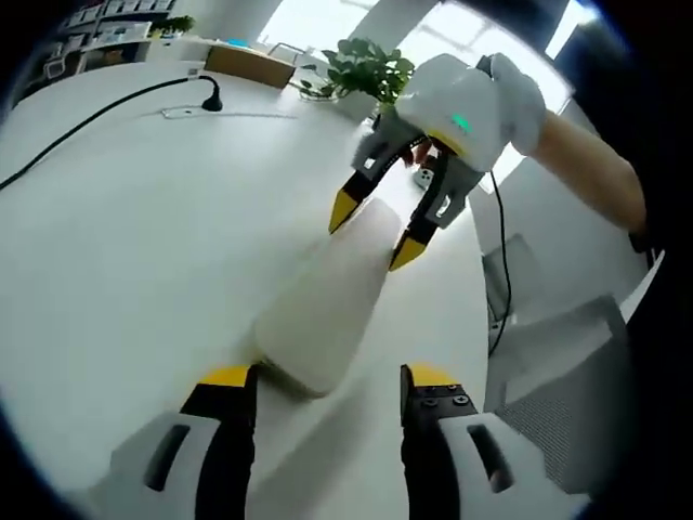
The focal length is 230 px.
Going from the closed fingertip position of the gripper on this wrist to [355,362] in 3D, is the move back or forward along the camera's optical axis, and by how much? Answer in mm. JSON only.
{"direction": "forward", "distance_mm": 36}

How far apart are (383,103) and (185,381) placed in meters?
0.96

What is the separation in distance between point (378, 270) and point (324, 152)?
28.2 cm

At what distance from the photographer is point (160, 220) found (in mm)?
137

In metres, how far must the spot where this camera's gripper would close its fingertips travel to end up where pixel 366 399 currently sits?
0.06

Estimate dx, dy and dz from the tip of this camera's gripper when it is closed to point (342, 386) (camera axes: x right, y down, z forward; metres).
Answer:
(0.007, 0.035, 0.018)

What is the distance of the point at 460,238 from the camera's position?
1.752 ft

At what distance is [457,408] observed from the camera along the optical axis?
6.6cm

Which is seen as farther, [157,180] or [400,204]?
[400,204]

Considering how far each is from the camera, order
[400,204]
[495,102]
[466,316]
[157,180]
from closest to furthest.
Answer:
[495,102] → [157,180] → [466,316] → [400,204]

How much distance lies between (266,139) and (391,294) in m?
0.28

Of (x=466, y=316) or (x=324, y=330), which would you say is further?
(x=466, y=316)

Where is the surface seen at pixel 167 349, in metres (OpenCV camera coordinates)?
(-0.095, 0.049, 0.096)

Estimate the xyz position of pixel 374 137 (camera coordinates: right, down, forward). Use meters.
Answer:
(0.031, -0.102, 0.165)

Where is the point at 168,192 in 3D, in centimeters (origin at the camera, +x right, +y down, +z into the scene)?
(-14.7, -6.1, 15.4)

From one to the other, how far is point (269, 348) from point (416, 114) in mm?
144

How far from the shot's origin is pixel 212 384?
0.252ft

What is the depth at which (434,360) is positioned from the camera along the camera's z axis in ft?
0.68

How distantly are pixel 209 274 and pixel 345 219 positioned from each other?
0.438 feet

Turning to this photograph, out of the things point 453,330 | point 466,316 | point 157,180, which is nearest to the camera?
point 157,180

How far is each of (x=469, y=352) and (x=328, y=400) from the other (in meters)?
0.22

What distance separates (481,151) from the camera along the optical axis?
0.306 feet

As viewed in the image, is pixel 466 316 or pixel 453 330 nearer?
pixel 453 330

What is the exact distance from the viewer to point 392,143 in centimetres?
16.4

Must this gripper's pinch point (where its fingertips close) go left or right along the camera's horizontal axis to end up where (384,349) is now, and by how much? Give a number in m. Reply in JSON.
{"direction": "right", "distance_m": 0.044}

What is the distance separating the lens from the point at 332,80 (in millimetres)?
588

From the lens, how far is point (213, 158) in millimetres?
211
